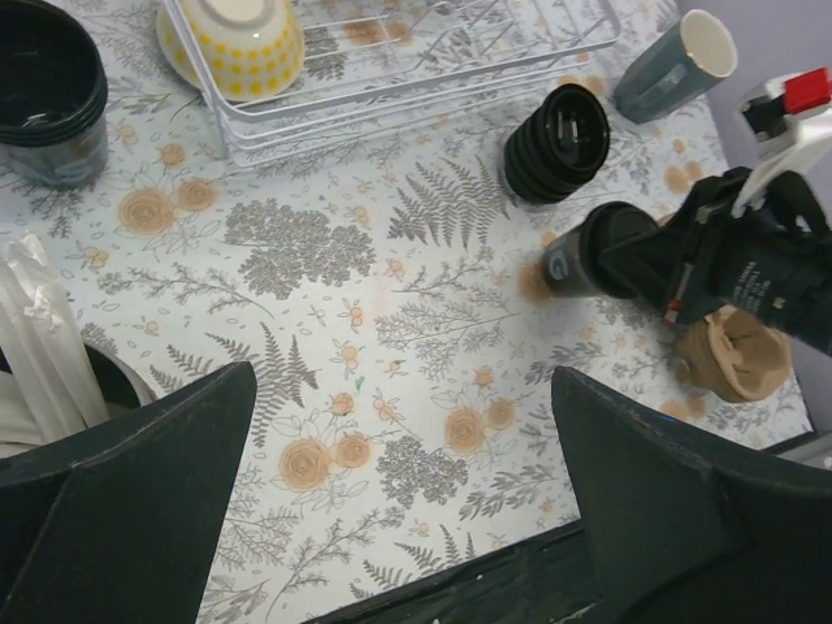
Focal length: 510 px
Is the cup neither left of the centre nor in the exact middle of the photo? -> yes
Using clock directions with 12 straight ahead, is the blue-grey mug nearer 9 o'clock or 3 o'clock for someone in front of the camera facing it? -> 9 o'clock
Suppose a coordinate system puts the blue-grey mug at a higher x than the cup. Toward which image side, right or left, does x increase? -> right
